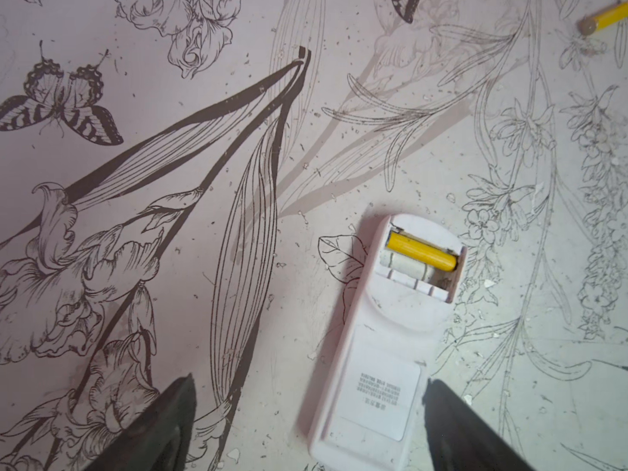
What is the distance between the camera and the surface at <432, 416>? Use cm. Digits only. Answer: 9.0
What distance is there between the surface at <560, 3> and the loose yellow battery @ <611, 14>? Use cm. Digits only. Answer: 3.3
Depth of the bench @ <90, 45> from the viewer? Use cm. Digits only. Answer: 20.4
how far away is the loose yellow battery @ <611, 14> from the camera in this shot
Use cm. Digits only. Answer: 21.2
